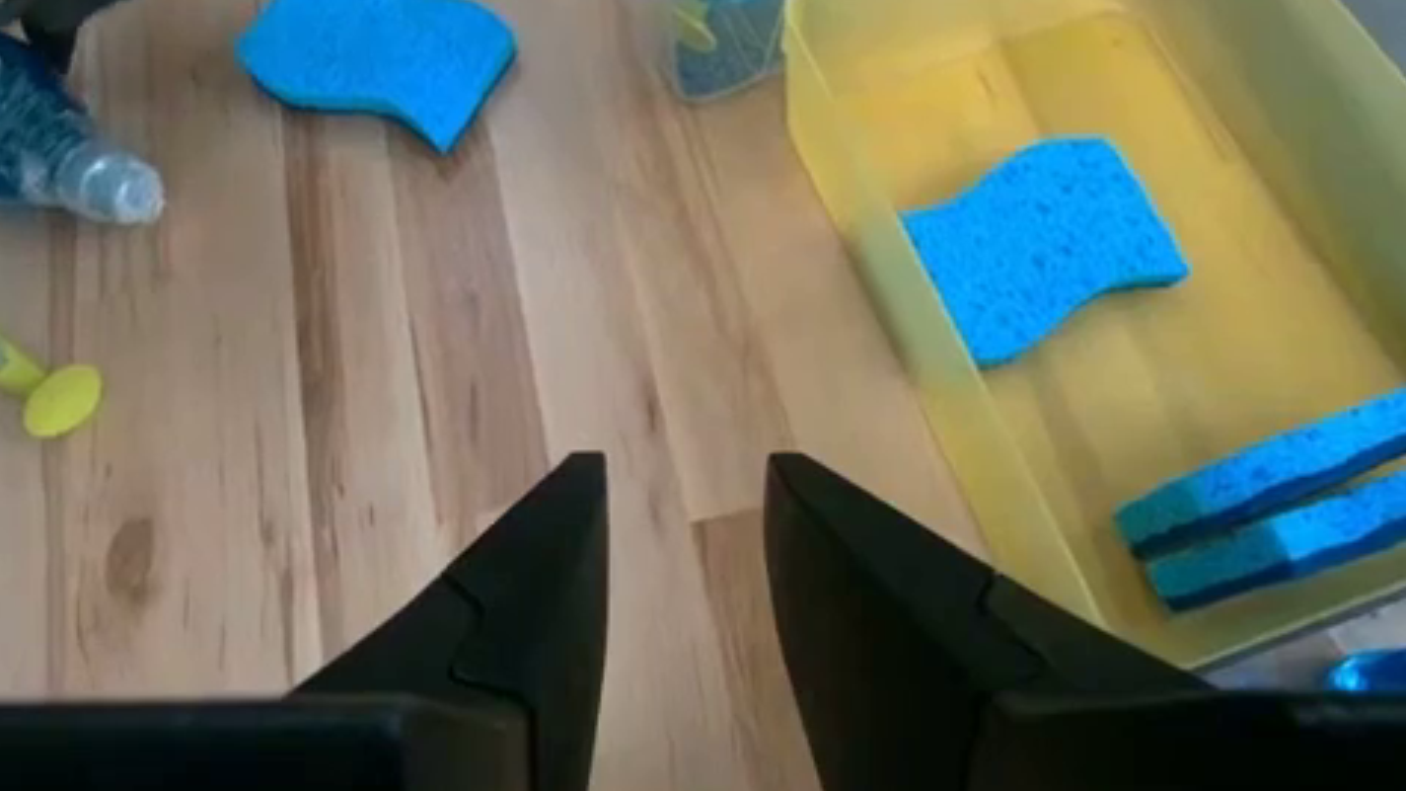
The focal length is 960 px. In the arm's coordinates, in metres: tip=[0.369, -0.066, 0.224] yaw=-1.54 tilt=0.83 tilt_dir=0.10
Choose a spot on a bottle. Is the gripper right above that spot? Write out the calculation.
Bottle: at (13, 149)
Where the gripper would land: (694, 699)
Offset right in the picture ≈ -0.262 m
Offset up in the picture ≈ 0.200 m
Picture right, in the arm's axes = (cos(yaw), sin(yaw)) = (cos(-1.54), sin(-1.54)) = (0.031, -1.000)
Picture up, in the arm's axes = (-sin(yaw), cos(yaw)) = (1.000, 0.031)
Move = offset right × picture right + offset up × picture up = -0.262 × (0.031, -1.000) + 0.200 × (1.000, 0.031) = (0.192, 0.268) m
Target = tip + move = (0.369, -0.066) + (0.192, 0.268) = (0.561, 0.202) m
Length of the move = √(0.192² + 0.268²) = 0.330 m
Lined up (within 0.02 m)? 0.330 ≥ 0.02, so no
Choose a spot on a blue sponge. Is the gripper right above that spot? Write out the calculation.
Blue sponge: at (356, 45)
Where the gripper would land: (694, 699)
Offset right in the picture ≈ -0.134 m
Offset up in the picture ≈ 0.257 m
Picture right, in the arm's axes = (cos(yaw), sin(yaw)) = (cos(-1.54), sin(-1.54)) = (0.031, -1.000)
Picture up, in the arm's axes = (-sin(yaw), cos(yaw)) = (1.000, 0.031)
Move = offset right × picture right + offset up × picture up = -0.134 × (0.031, -1.000) + 0.257 × (1.000, 0.031) = (0.253, 0.142) m
Target = tip + move = (0.369, -0.066) + (0.253, 0.142) = (0.622, 0.076) m
Length of the move = √(0.253² + 0.142²) = 0.290 m
Lined up (within 0.02 m)? 0.290 ≥ 0.02, so no
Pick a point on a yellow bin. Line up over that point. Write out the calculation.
Yellow bin: at (1126, 16)
Where the gripper would land: (694, 699)
Offset right in the picture ≈ 0.197 m
Offset up in the picture ≈ 0.273 m
Picture right, in the arm's axes = (cos(yaw), sin(yaw)) = (cos(-1.54), sin(-1.54)) = (0.031, -1.000)
Picture up, in the arm's axes = (-sin(yaw), cos(yaw)) = (1.000, 0.031)
Move = offset right × picture right + offset up × picture up = 0.197 × (0.031, -1.000) + 0.273 × (1.000, 0.031) = (0.279, -0.189) m
Target = tip + move = (0.369, -0.066) + (0.279, -0.189) = (0.648, -0.255) m
Length of the move = √(0.279² + (-0.189)²) = 0.337 m
Lined up before the move (within 0.02 m)? 0.337 ≥ 0.02, so no
